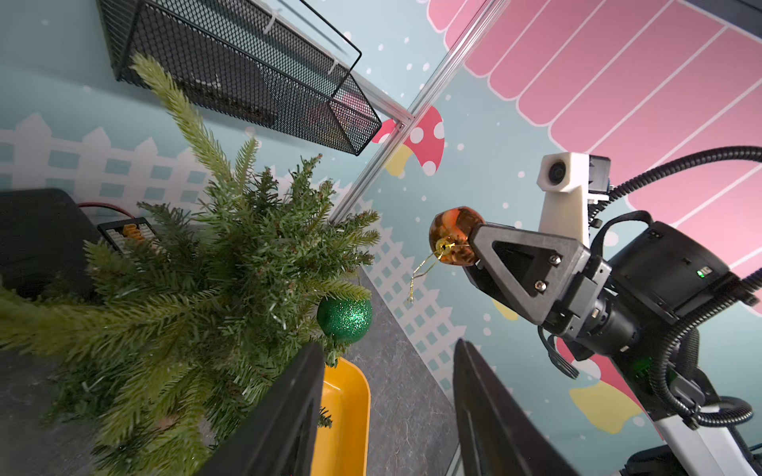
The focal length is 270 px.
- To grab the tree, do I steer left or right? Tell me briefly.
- Going by the photo, left.
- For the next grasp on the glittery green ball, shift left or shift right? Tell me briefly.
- From what I can see, left.
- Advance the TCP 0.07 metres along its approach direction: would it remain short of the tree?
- yes
